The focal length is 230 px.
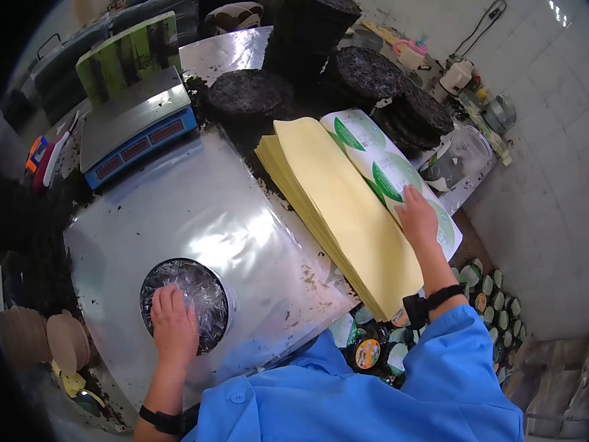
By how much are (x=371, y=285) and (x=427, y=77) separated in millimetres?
1199

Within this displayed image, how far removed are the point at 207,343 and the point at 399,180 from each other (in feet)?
1.809

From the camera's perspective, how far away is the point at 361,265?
0.437 m

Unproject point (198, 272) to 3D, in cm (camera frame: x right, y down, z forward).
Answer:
(-17.5, 9.1, 37.8)

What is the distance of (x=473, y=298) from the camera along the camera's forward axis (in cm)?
106.4

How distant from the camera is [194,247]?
0.453 metres

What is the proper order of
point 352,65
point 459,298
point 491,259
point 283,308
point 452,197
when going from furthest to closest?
point 491,259
point 452,197
point 352,65
point 283,308
point 459,298

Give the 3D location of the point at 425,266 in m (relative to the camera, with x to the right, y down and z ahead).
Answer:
(0.241, 0.085, 0.362)

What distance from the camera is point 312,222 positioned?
46.8 centimetres

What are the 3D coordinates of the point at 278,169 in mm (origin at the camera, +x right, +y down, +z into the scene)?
(-37, -111, 480)

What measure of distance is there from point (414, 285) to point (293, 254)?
28.5 centimetres

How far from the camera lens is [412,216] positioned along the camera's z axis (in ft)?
1.305

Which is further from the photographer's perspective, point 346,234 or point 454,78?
point 454,78

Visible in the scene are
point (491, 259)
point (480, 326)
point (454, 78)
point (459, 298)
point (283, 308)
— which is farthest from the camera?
point (491, 259)

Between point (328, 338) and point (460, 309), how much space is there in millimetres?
318

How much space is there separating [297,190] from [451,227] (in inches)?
16.49

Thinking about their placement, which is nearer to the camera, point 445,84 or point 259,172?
point 259,172

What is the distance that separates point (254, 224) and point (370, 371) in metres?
0.828

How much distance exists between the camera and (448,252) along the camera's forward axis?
46.5 centimetres

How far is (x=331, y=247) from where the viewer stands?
1.488ft

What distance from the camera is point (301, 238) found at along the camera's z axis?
1.575 feet

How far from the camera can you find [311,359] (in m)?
0.405

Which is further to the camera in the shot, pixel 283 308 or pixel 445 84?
pixel 445 84
